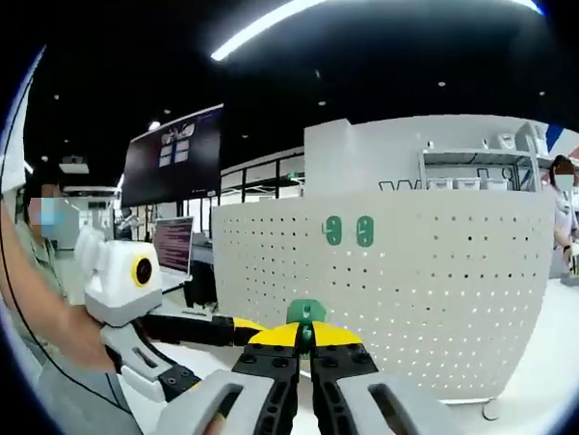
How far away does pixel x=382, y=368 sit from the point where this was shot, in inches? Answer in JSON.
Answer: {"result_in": 9.8}
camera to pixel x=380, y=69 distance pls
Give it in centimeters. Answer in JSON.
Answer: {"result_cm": 169.9}
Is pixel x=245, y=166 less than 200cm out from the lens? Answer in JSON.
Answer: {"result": false}
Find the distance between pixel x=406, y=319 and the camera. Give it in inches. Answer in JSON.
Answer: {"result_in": 9.4}
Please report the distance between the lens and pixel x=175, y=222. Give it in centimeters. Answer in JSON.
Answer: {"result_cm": 78.4}
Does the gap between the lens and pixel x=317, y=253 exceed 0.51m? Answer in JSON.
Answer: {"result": false}
